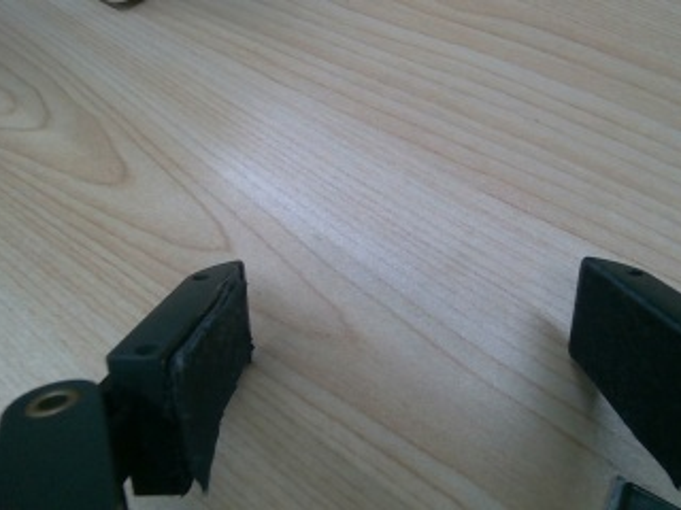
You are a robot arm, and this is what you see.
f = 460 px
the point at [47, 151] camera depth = 142 mm
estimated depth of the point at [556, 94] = 141 mm
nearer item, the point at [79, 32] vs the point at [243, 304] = The point at [243, 304]
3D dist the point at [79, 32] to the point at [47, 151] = 56 mm
